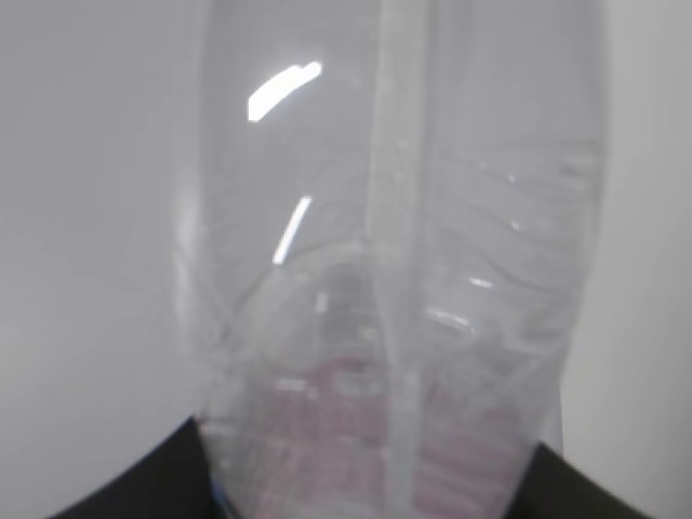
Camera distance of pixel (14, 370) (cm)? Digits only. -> 28.8
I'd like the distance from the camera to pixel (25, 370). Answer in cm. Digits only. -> 28.8
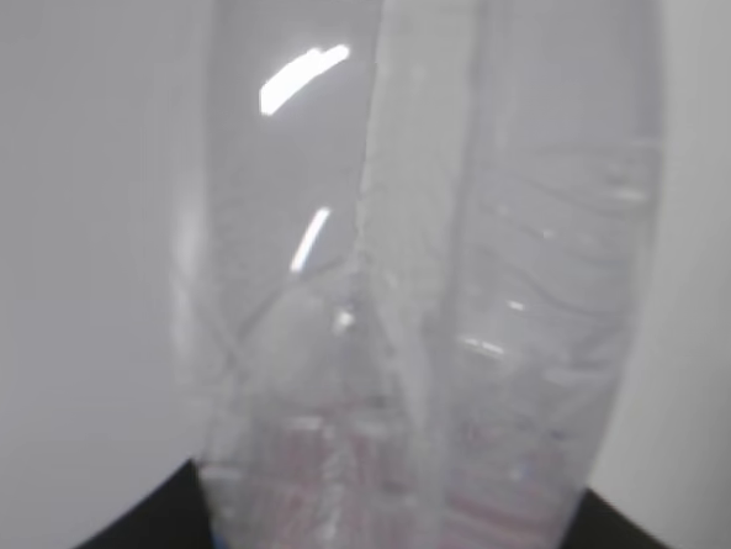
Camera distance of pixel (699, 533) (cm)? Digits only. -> 18.0
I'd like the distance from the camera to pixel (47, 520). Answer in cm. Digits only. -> 26.8
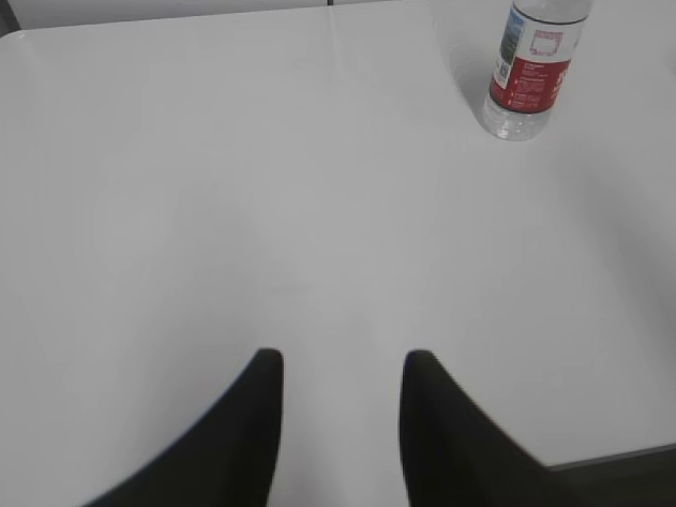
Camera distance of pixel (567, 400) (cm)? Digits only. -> 31.8
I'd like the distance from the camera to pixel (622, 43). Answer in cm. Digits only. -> 55.5
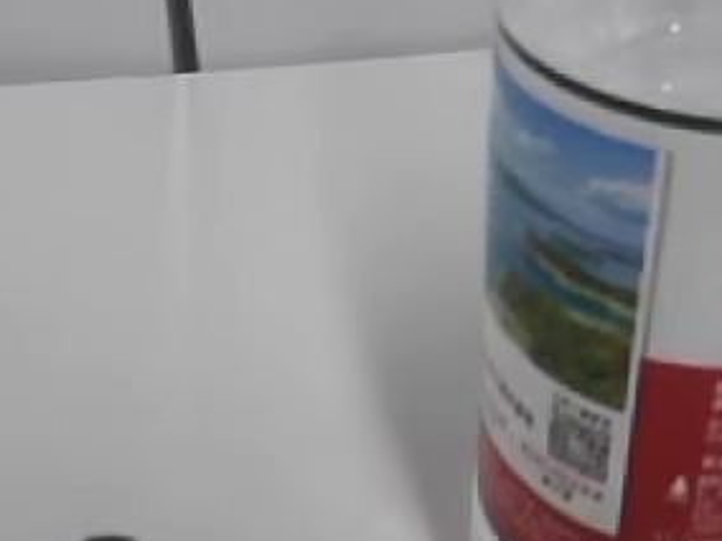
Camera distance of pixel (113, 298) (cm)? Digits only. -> 30.4
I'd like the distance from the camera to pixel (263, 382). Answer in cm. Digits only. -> 28.0
